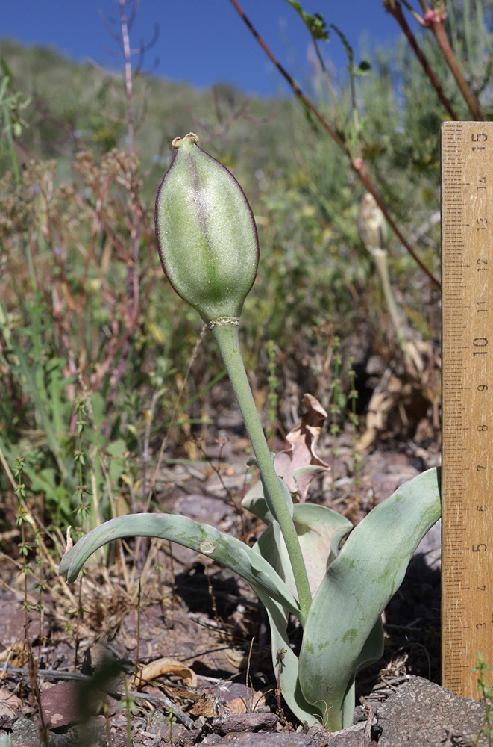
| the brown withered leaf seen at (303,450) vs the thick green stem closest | the thick green stem |
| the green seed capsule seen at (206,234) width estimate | 0.022 meters |
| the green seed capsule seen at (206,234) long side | 0.044 meters |
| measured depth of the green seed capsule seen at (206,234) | 0.190 meters |
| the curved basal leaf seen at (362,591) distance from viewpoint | 0.208 meters |
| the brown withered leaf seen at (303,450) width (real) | 0.016 meters |
